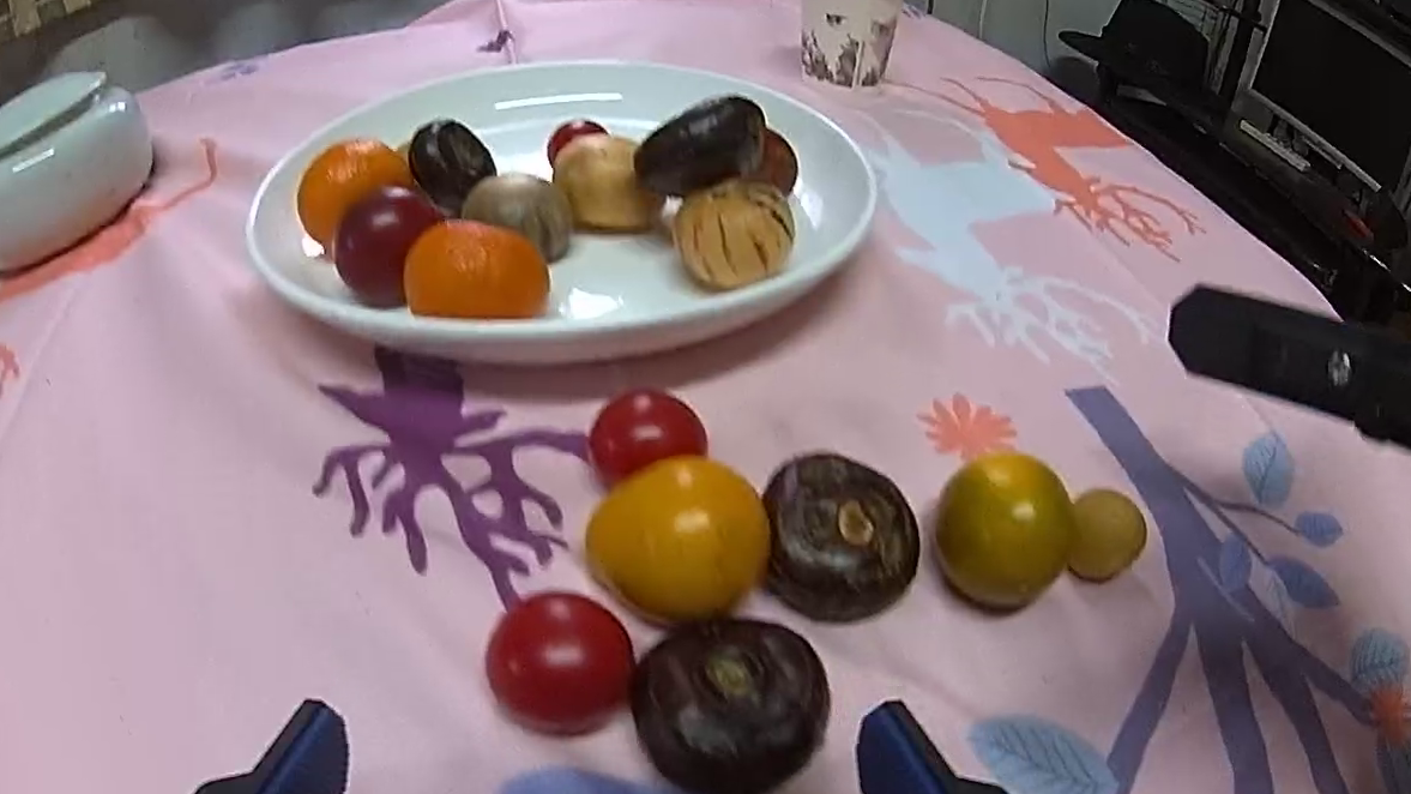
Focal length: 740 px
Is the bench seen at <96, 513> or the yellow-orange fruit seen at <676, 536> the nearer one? The yellow-orange fruit is nearer the lens.
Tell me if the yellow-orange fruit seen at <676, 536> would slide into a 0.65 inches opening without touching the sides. nope
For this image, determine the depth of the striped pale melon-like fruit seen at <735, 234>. Close to 8.8 inches.
